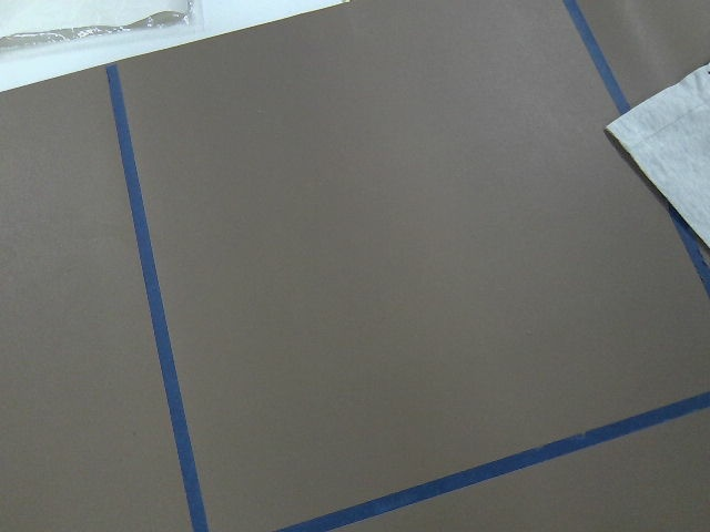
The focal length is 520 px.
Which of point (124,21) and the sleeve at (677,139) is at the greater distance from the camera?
When point (124,21) and the sleeve at (677,139) are compared by camera distance, the farther is point (124,21).
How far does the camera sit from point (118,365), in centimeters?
The camera is separated from point (118,365) by 38 centimeters.
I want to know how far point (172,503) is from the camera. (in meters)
The estimated depth of point (172,503) from the camera is 0.35 meters.
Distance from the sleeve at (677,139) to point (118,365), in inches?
Going straight from point (118,365) to the sleeve at (677,139) covers 19 inches.
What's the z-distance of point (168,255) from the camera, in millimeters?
The estimated depth of point (168,255) from the camera is 399 millimeters.
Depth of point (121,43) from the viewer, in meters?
Looking through the camera, point (121,43) is about 0.53 meters away.
